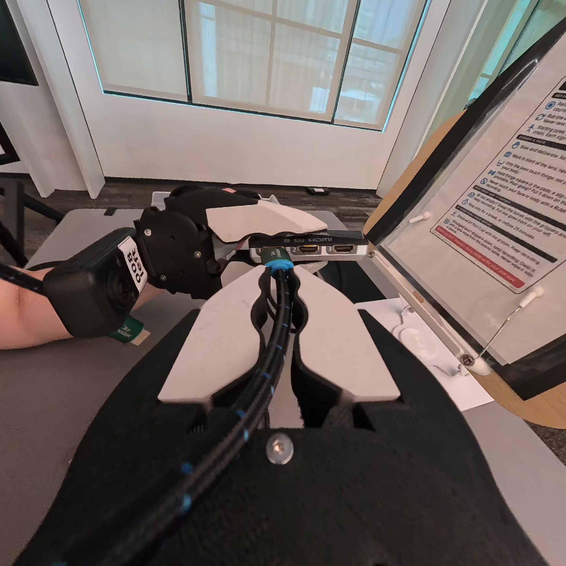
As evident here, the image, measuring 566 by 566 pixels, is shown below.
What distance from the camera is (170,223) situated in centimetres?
18.4

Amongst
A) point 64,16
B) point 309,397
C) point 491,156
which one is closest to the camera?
point 309,397

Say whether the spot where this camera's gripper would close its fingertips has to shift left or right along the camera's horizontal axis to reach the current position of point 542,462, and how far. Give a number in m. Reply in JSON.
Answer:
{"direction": "right", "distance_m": 0.345}

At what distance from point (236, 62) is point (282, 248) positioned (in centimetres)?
289.0

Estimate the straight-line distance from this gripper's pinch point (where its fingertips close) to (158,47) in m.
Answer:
2.902

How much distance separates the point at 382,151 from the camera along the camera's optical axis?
3090mm

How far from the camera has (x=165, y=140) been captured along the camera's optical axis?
2362 mm

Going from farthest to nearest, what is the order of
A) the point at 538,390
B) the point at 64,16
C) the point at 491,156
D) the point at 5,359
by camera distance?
the point at 64,16, the point at 5,359, the point at 491,156, the point at 538,390

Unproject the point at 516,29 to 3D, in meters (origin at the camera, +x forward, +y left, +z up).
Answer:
(2.665, -2.622, 2.847)

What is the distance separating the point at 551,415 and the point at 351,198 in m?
3.268

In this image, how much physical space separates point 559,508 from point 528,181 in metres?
0.377

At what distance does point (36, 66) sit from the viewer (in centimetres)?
168.3

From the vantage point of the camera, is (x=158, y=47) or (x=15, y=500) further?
(x=158, y=47)

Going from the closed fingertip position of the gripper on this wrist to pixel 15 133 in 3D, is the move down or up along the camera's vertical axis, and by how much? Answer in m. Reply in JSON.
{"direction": "up", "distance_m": 1.129}

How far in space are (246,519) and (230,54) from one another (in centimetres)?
302.4

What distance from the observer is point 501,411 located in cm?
35.9

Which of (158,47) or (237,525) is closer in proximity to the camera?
(237,525)

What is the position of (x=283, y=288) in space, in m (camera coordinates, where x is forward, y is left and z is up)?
(0.120, 0.000, -0.003)

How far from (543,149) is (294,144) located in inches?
113.98

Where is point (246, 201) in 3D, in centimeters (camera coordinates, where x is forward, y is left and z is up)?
(17.4, 2.6, 6.0)

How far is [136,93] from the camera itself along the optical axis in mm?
2128

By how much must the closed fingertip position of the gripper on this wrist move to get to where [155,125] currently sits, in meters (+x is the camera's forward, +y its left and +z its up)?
(2.124, 1.220, 1.498)

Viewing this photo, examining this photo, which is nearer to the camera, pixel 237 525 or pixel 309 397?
pixel 237 525

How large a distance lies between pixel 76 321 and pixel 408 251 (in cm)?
36.7

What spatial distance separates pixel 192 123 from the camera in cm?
234.0

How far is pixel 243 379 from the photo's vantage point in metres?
0.069

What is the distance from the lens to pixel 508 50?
2.774 meters
